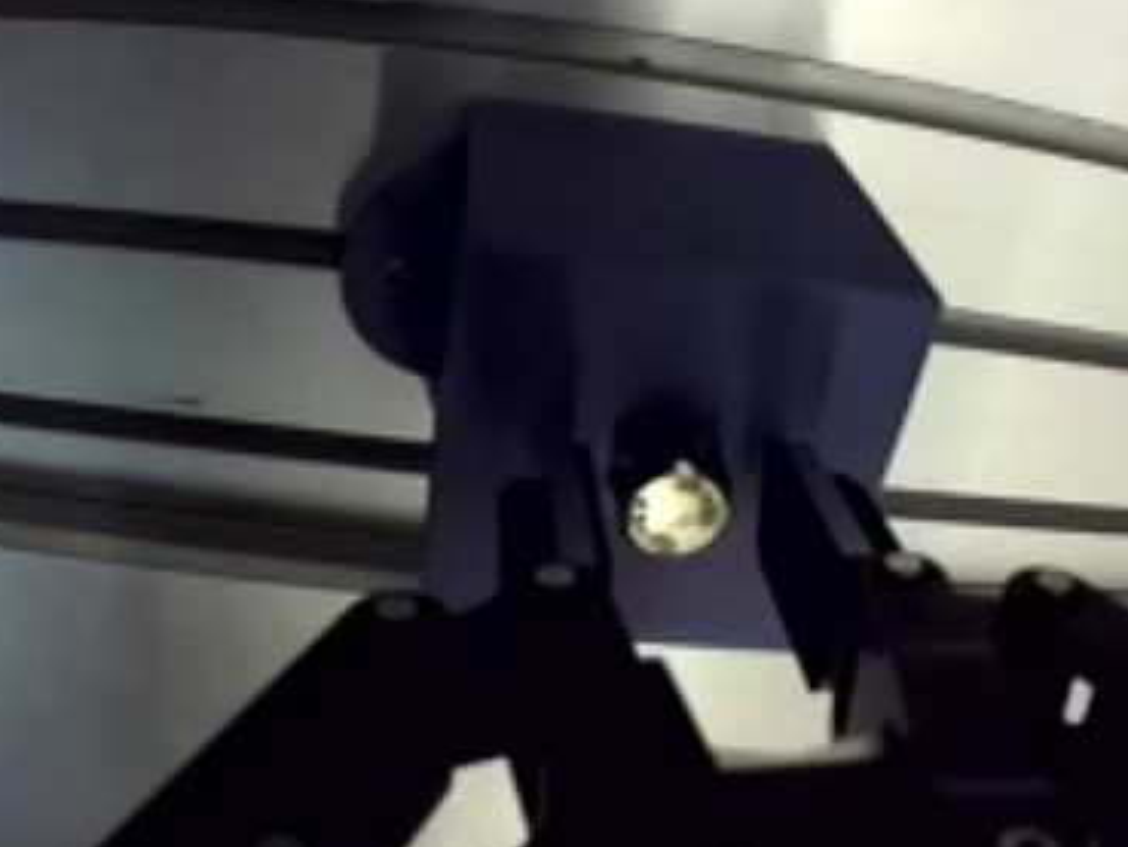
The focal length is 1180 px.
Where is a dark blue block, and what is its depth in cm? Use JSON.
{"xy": [683, 295], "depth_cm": 16.9}
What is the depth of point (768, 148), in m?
0.22
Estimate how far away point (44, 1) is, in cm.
21.9
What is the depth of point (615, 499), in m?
0.18
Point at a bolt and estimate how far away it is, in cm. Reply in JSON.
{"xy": [677, 509], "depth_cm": 17.4}
